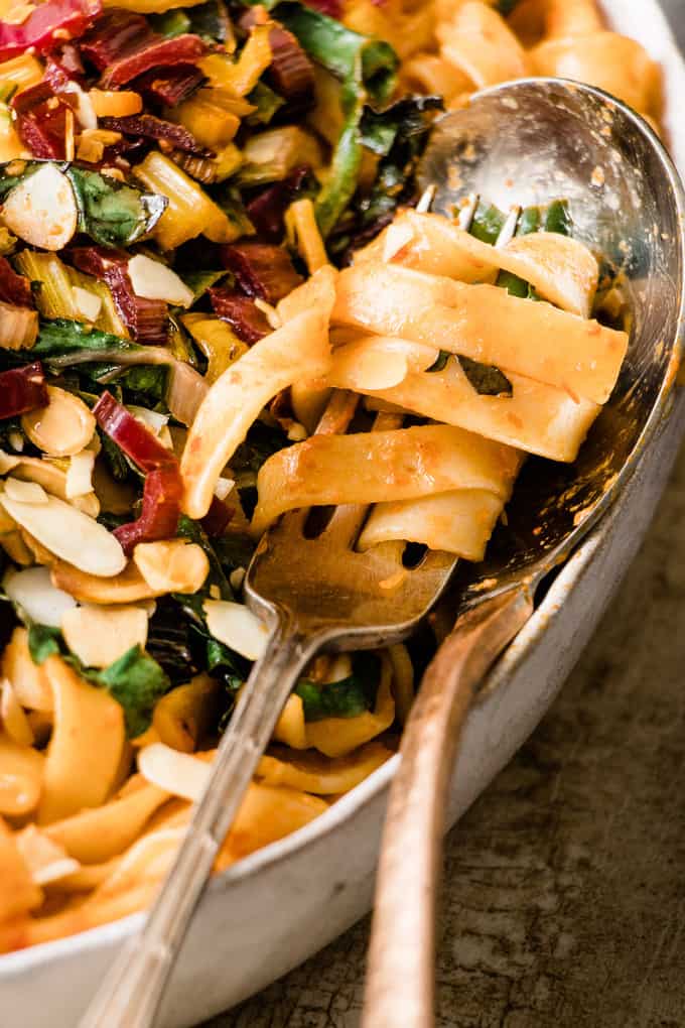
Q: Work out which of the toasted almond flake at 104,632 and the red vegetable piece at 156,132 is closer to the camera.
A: The toasted almond flake.
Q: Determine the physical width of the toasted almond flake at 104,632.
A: About 0.8 centimeters.
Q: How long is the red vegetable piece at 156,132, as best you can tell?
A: About 2.0 centimeters.
